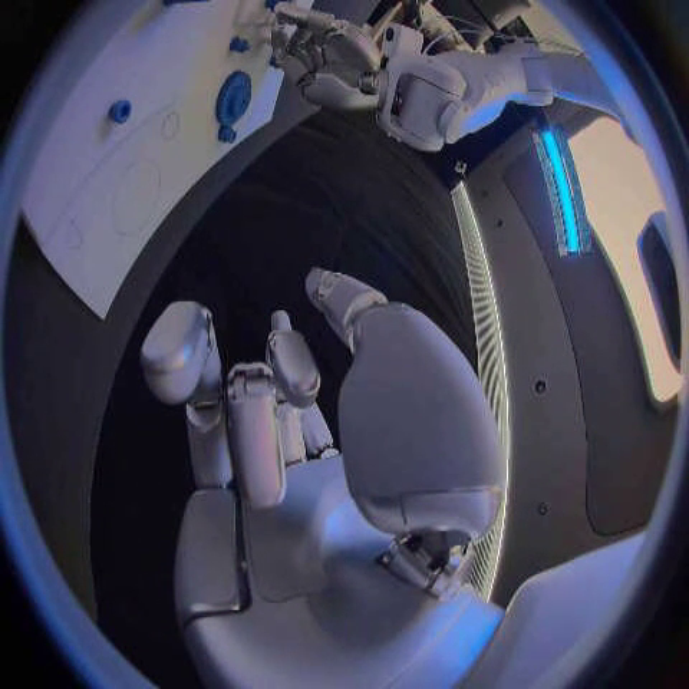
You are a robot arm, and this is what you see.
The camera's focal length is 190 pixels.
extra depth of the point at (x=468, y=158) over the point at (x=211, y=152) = 68.9in
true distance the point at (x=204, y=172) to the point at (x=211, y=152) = 1.0in
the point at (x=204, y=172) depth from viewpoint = 7.5in
